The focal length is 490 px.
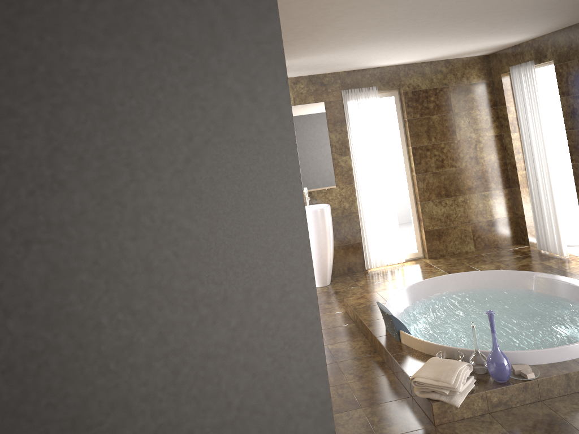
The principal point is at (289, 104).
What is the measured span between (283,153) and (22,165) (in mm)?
1092

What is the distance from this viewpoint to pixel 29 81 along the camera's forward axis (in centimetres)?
206

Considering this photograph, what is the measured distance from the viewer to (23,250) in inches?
78.7

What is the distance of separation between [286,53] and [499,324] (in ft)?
9.23

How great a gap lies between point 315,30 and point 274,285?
2002 mm

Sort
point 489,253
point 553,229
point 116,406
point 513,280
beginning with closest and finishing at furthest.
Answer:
1. point 116,406
2. point 513,280
3. point 553,229
4. point 489,253

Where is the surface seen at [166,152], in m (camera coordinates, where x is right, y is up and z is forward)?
(-0.53, -0.21, 2.11)

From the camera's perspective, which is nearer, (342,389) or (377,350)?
(342,389)

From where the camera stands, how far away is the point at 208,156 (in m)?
2.14

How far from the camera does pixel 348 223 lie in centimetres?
606

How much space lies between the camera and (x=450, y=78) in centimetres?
642

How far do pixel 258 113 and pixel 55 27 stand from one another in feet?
3.10

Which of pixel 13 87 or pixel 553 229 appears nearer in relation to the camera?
pixel 13 87

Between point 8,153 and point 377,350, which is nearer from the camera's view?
point 8,153

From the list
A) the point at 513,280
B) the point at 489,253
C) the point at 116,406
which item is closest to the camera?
the point at 116,406

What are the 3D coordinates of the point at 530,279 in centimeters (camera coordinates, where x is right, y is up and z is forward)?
(223, -161, 451)

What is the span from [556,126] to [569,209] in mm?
1026

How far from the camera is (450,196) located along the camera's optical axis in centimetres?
627

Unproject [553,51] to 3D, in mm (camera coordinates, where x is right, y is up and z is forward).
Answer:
(2866, 575, 5298)

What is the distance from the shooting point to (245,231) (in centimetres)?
213

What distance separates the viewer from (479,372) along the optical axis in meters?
3.03

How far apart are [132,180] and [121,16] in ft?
2.34

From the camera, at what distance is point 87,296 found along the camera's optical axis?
2.02 m
